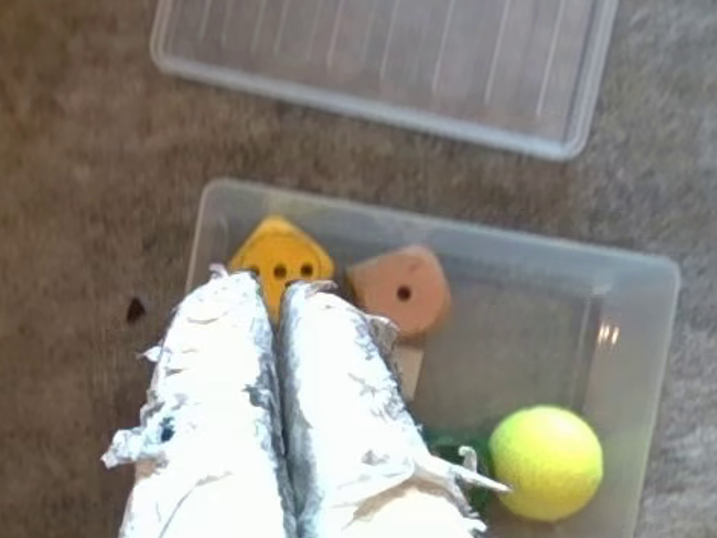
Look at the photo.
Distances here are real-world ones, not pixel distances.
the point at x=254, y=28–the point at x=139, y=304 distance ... 185mm.
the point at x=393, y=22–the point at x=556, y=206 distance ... 153mm.
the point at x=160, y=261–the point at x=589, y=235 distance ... 268mm.
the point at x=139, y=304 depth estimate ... 605mm.
